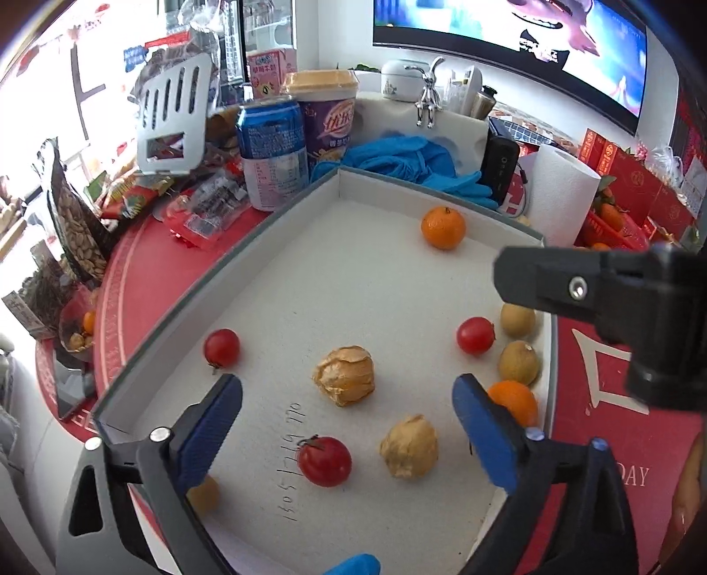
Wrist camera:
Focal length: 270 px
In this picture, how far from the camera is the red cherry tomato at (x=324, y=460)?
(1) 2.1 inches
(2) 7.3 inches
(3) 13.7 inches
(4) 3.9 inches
4
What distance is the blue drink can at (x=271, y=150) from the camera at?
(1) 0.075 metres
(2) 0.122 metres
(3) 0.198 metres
3
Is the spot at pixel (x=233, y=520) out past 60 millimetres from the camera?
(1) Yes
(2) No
1
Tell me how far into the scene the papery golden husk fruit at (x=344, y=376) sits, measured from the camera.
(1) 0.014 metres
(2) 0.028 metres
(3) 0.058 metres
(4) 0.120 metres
4
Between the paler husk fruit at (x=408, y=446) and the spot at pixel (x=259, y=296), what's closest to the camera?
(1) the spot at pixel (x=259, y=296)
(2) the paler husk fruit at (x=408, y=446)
2
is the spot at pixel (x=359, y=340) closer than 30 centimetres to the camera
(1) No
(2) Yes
2
